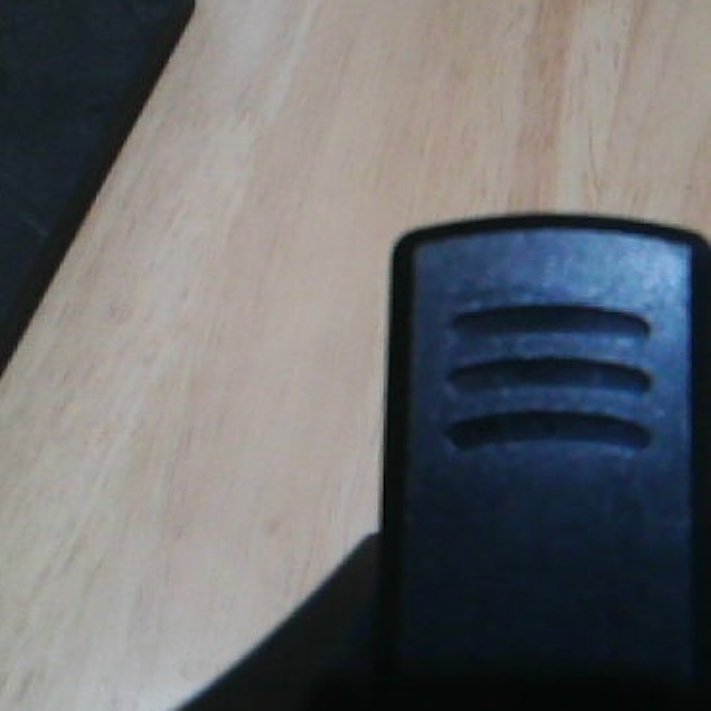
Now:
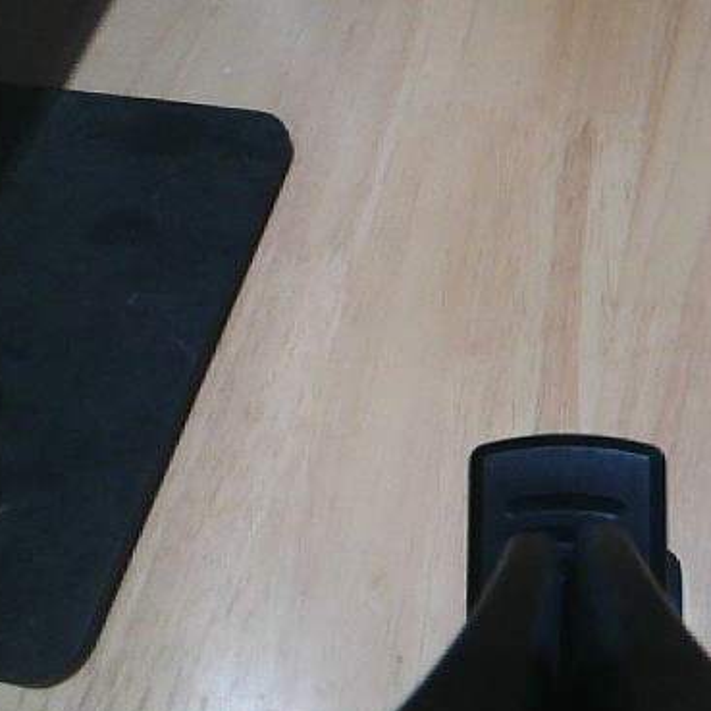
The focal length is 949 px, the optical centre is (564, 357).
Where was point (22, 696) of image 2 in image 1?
out of view
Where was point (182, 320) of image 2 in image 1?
[34, 194]
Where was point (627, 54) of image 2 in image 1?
out of view
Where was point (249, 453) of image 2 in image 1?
[112, 359]
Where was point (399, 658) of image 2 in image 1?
hidden
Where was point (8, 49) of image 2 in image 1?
out of view
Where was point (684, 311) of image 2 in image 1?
[688, 192]
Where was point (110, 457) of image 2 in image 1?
out of view
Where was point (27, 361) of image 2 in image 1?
out of view
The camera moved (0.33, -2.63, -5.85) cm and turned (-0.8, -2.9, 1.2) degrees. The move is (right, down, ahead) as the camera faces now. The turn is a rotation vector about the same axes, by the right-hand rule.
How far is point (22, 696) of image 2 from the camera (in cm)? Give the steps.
Same point in image 1: out of view, so can't triangulate
Depth by eye ≈ 23.5 cm
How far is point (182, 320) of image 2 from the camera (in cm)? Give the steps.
Same point in image 1: (34, 194)
Lens distortion: small
Without the rotation = (34, 194) rotated by (0.8, 2.9, -1.2) degrees = (91, 195)
Disparity in y = 195 - 320 = -125 px
Pixels from centre = 195 - 357 = -162 px
Depth = (focal length × move down - pixels from centre × move ahead) / disparity = (949 × (-2.63) - (-162) × (-5.85)) / (-125) = (-2495.87 - 947.7) / (-125) = -3443.57 / (-125) = 27.5 cm
